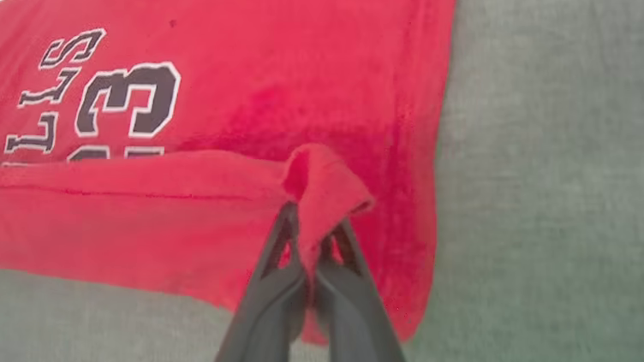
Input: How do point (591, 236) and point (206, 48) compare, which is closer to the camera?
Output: Point (591, 236).
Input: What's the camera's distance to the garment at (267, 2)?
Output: 21 cm.
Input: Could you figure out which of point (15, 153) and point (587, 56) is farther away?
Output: Point (15, 153).
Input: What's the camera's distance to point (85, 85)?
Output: 26 cm.
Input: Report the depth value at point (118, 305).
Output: 23 cm.
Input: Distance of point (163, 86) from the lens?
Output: 23 cm.
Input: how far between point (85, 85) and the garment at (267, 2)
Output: 14 cm.
